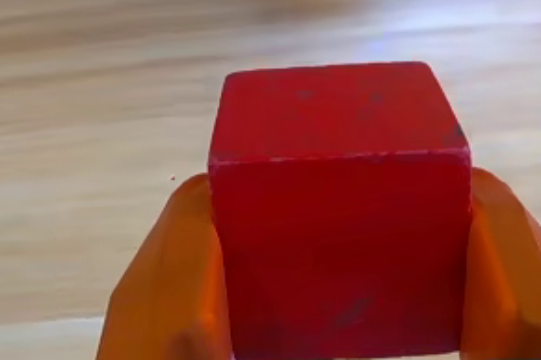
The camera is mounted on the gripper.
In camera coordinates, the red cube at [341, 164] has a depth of 4 in.
